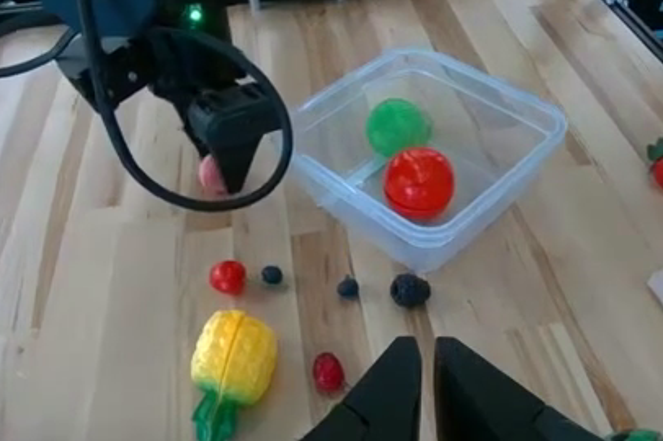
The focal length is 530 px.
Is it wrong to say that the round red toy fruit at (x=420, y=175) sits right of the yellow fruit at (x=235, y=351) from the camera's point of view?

No

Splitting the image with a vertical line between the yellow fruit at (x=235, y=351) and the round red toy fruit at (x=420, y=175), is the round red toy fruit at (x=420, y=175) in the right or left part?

Right

